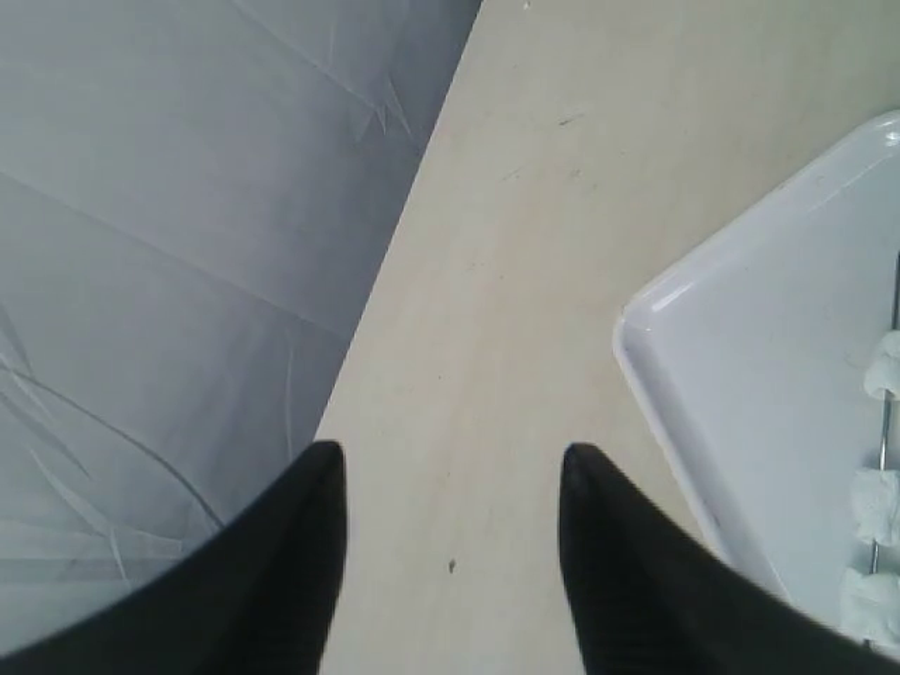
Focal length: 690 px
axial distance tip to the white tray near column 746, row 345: 22.5 centimeters.
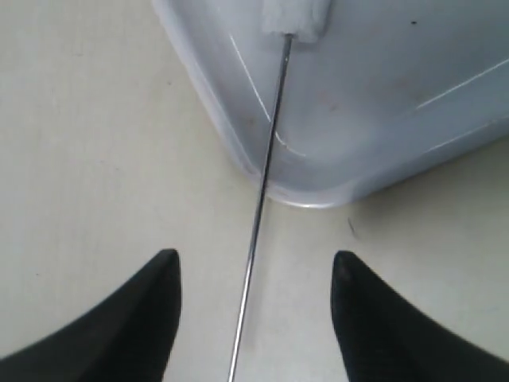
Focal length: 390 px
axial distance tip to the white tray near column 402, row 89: 3.3 centimeters.
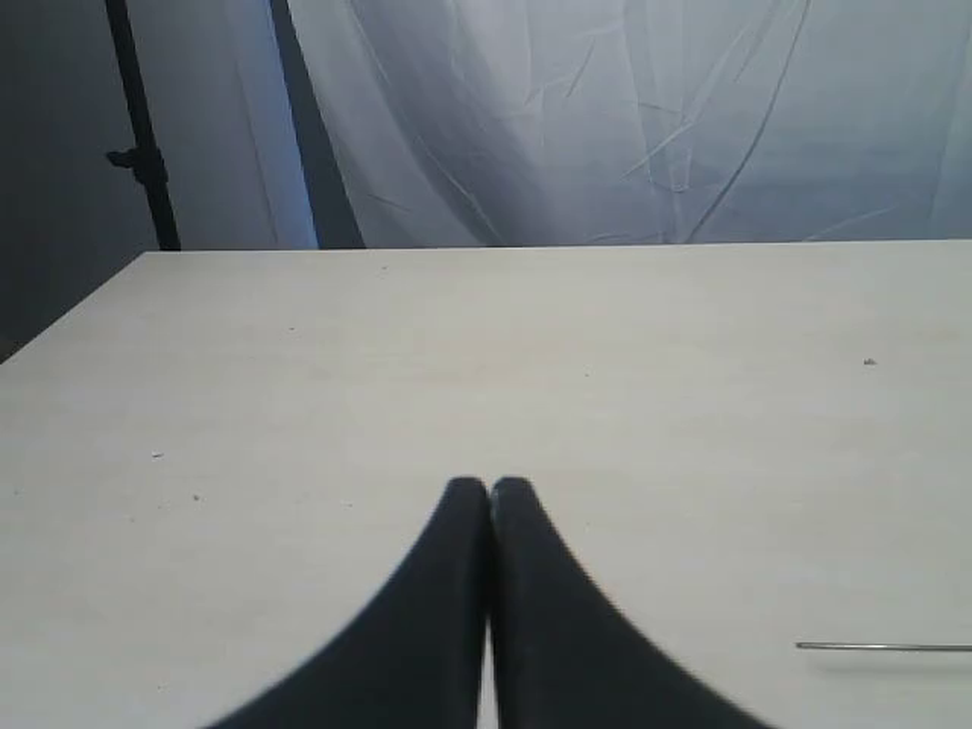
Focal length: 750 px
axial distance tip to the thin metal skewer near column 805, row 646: 14.4 centimeters.
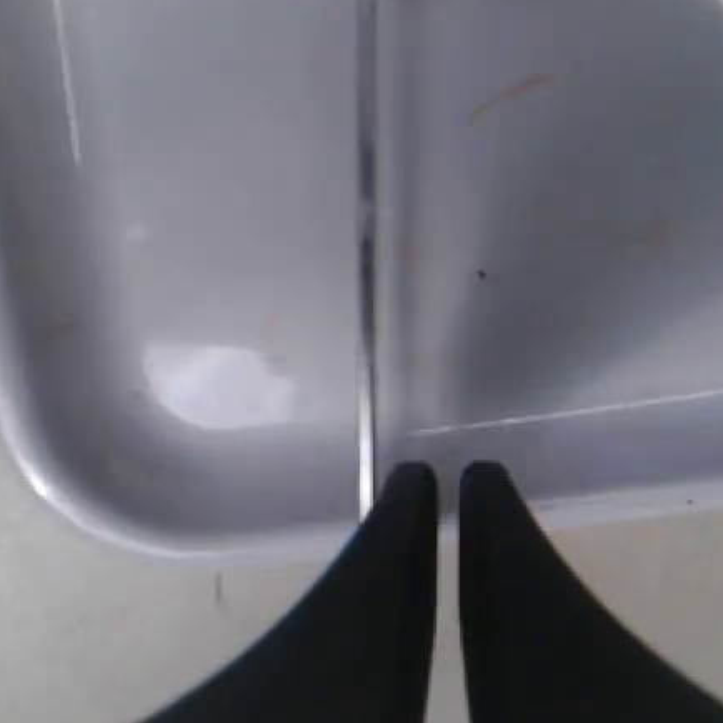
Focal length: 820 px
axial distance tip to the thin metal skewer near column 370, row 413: 1.8 centimeters.
